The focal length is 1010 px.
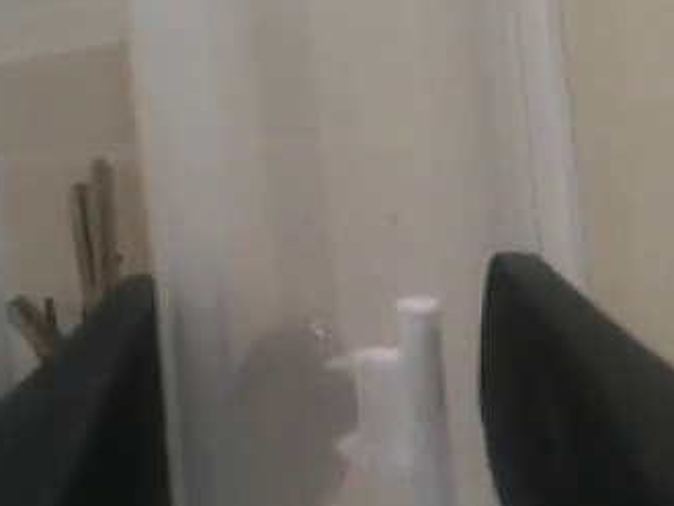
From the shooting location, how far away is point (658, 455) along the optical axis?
3.15 inches

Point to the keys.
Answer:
(87, 242)

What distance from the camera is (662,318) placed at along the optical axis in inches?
11.59

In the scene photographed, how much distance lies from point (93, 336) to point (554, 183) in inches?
8.60

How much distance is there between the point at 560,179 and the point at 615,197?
0.017 meters

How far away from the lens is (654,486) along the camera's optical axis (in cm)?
7.6

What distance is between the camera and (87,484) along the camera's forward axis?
0.300 feet

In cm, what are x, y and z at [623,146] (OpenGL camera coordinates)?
(8.4, 3.1, -29.8)

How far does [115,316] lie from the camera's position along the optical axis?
0.114 m

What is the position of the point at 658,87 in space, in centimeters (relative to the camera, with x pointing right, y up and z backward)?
(9.2, 4.8, -29.0)

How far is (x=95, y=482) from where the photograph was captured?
9.4 cm

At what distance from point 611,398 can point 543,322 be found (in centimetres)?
1.8

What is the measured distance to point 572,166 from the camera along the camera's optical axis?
306 mm

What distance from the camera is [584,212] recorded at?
0.998 feet
